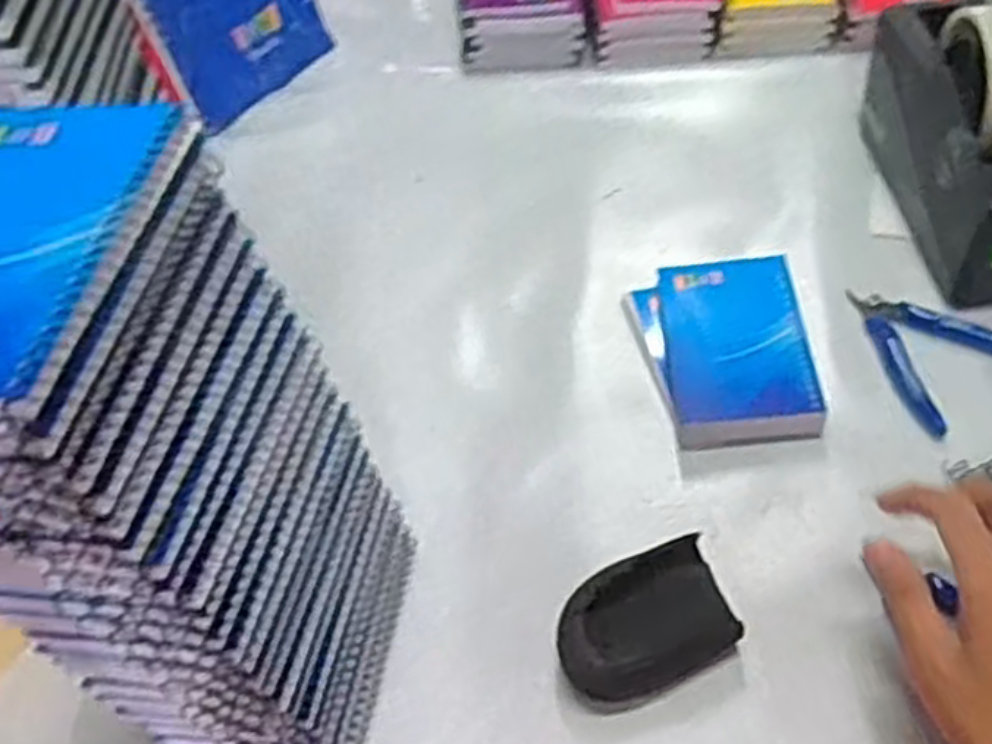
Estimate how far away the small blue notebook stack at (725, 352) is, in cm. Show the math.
Endpoints: (700, 263), (750, 445)
Actual size ≈ 11.2 cm
Size in the image = sqrt((750 - 700)^2 + (445 - 263)^2) = 189 px
Focal length ≈ 1030 px
Distance from the camera = focal length * actual size / size in the image = 1030 * 11.2 / 189 = 61.0 cm
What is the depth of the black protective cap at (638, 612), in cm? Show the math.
Endpoints: (560, 669), (721, 589)
Actual size ≈ 8.8 cm
Size in the image = sqrt((721 - 560)^2 + (669 - 589)^2) = 180 px
Distance from the camera = focal length * actual size / size in the image = 1030 * 8.8 / 180 = 50.4 cm
